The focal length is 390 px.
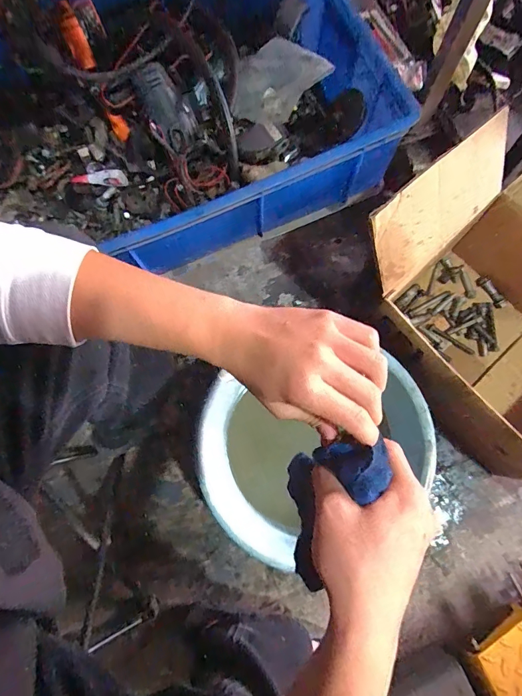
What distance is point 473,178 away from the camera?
0.614 metres

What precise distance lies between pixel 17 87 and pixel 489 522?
110.4 centimetres

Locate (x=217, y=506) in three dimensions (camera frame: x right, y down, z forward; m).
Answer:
(-0.069, 0.252, 0.613)

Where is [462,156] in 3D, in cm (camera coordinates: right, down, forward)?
(29.9, -28.4, 57.2)

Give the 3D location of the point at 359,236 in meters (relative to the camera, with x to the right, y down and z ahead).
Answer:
(0.222, -0.250, 0.868)

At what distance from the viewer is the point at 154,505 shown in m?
0.769

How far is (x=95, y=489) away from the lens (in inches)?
29.61

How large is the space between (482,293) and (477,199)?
26.0 cm

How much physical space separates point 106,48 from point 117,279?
609 mm

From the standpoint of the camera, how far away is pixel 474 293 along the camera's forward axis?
2.760ft

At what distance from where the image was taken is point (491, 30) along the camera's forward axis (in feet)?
2.802

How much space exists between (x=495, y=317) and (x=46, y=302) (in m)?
0.866

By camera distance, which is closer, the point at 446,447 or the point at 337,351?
the point at 337,351

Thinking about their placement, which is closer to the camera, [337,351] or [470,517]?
[337,351]

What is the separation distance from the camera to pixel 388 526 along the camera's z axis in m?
0.246

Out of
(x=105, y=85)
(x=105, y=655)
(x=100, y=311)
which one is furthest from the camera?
(x=105, y=655)

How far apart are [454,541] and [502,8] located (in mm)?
1096

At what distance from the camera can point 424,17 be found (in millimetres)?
927

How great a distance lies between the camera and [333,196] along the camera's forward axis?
0.653 metres

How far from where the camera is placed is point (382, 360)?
0.883ft

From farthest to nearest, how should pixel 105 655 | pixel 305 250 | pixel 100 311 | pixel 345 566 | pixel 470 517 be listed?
pixel 305 250 > pixel 470 517 > pixel 105 655 > pixel 100 311 > pixel 345 566

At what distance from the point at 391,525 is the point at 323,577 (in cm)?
5.4

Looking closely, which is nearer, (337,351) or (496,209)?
(337,351)
